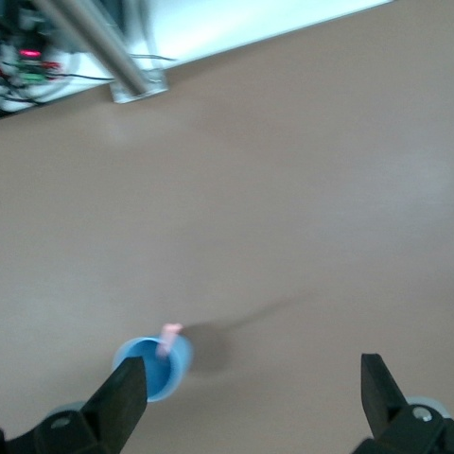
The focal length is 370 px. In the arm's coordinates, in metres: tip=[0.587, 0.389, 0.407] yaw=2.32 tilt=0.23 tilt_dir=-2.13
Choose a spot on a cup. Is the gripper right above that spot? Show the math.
Cup: at (165, 373)
Going straight down, the gripper lands at: (285, 294)
Gap right in the picture ≈ -0.172 m
Gap up in the picture ≈ -0.105 m
Picture right, in the arm's axes = (cos(yaw), sin(yaw)) = (cos(2.32), sin(2.32)) = (-0.681, 0.732)
Picture up, in the arm's axes = (-sin(yaw), cos(yaw)) = (-0.732, -0.681)
Move = gap right · picture right + gap up · picture up = -0.172 · (-0.681, 0.732) + (-0.105) · (-0.732, -0.681) = (0.194, -0.054) m
Target = tip + move = (0.587, 0.389) + (0.194, -0.054) = (0.781, 0.335) m
Length of the move = √(0.194² + (-0.054)²) = 0.201 m
Lined up (within 0.02 m)? 0.201 ≥ 0.02, so no
